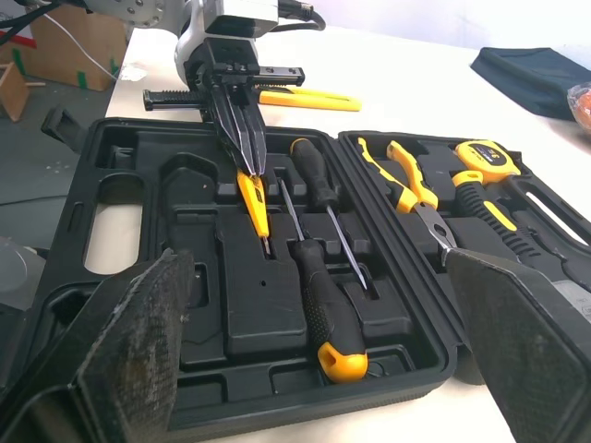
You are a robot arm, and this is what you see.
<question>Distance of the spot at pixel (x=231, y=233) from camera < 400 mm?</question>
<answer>yes</answer>
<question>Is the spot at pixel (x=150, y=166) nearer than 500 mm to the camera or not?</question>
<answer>yes</answer>
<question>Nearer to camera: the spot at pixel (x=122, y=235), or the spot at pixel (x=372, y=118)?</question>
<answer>the spot at pixel (x=122, y=235)</answer>
